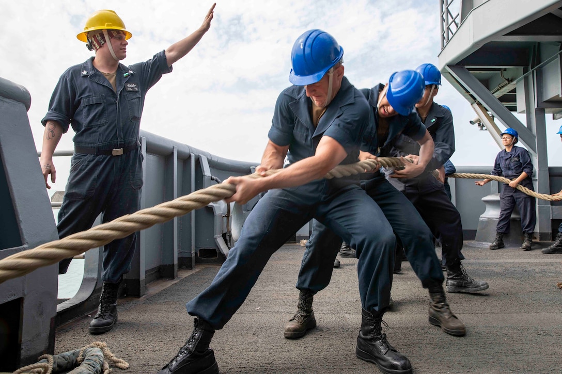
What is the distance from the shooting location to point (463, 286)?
2.98m

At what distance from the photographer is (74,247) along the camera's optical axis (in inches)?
47.0

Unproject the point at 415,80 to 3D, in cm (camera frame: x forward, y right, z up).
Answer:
(216, 74, 59)

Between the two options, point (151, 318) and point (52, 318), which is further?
point (151, 318)

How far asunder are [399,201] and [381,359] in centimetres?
88

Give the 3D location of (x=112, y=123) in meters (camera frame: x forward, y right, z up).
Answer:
(2.34, -1.00, 0.38)

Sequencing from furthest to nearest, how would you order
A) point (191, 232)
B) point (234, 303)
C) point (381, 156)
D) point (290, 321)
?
1. point (191, 232)
2. point (381, 156)
3. point (290, 321)
4. point (234, 303)

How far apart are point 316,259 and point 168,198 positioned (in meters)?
2.03

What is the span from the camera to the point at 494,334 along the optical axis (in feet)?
7.01

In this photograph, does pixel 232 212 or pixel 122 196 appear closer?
pixel 122 196

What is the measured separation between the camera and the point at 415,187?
9.41 ft

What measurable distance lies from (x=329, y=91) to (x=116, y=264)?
1.62 m

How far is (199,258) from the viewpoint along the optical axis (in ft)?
14.5

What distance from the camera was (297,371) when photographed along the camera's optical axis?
5.59 ft

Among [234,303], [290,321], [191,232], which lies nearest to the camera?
[234,303]

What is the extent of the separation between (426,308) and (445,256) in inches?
23.5

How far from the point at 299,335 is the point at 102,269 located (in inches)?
57.0

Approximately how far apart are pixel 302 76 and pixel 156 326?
5.33 ft

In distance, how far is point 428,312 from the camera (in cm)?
234

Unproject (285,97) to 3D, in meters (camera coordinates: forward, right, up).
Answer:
(2.00, 0.02, 0.45)

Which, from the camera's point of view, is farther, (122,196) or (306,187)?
(122,196)

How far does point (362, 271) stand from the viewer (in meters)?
1.82

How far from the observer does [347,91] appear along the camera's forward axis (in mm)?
1922
